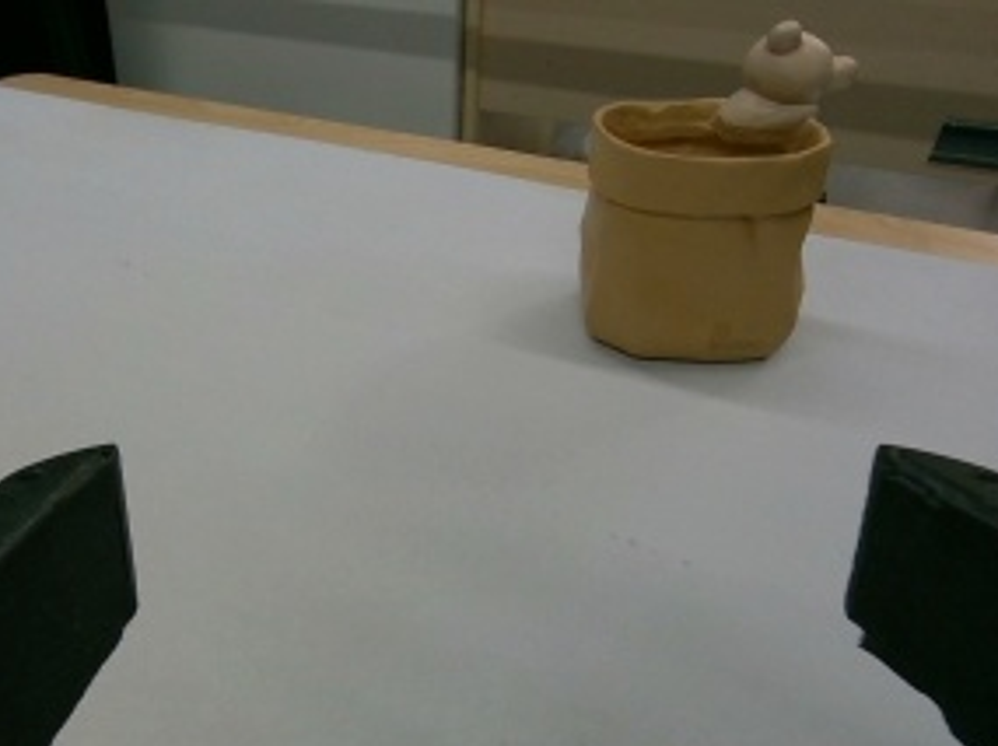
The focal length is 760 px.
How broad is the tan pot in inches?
~2.8 inches.

